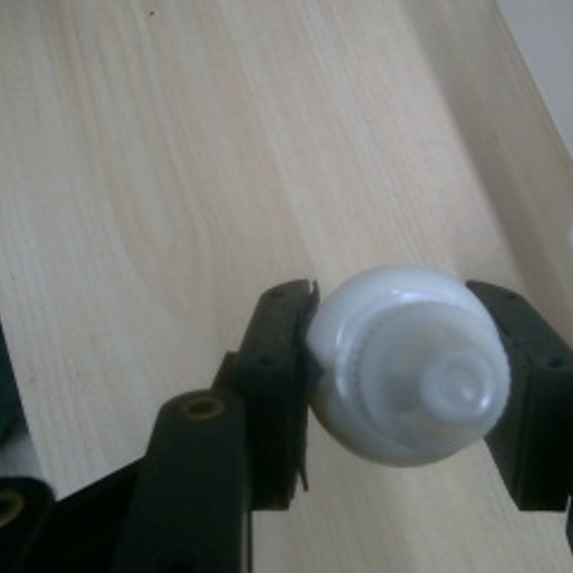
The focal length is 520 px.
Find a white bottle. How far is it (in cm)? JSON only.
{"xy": [404, 340], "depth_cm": 7.4}
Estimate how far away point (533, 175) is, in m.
0.190
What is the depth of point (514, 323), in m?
0.089
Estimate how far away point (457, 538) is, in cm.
17.1
